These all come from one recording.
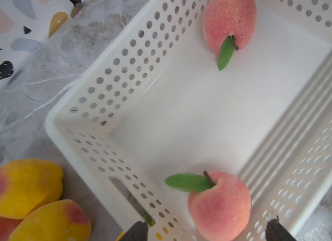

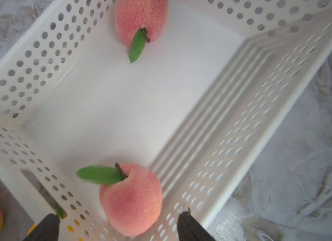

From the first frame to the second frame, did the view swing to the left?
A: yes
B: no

B

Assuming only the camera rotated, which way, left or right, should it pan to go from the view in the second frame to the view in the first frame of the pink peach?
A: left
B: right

A

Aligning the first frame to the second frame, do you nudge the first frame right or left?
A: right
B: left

B

